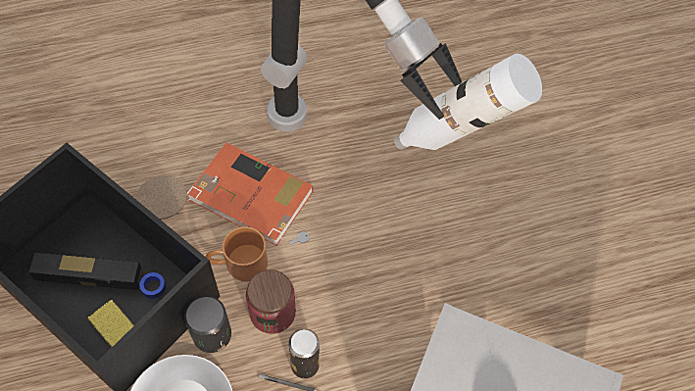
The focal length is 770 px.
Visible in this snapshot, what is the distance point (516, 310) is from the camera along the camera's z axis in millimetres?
1517

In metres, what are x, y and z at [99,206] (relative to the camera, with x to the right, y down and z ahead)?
(-0.513, 0.022, 1.598)

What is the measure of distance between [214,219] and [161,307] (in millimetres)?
315

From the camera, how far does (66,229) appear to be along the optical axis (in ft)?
5.146

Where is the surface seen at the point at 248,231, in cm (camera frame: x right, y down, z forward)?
(-19.4, 7.1, 151.2)

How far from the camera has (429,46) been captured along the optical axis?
4.462 feet

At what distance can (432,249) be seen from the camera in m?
1.577

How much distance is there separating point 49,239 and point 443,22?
1.033m

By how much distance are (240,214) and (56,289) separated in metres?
0.385

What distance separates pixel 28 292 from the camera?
4.919ft

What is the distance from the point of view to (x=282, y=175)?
1.621m

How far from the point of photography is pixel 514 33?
1.871 m

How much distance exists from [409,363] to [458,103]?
49.7cm

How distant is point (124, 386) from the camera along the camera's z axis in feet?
4.568

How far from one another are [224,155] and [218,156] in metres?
0.015

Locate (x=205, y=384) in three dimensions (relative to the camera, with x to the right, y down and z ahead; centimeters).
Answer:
(-26.2, 34.9, 141.8)

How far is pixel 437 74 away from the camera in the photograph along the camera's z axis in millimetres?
1801
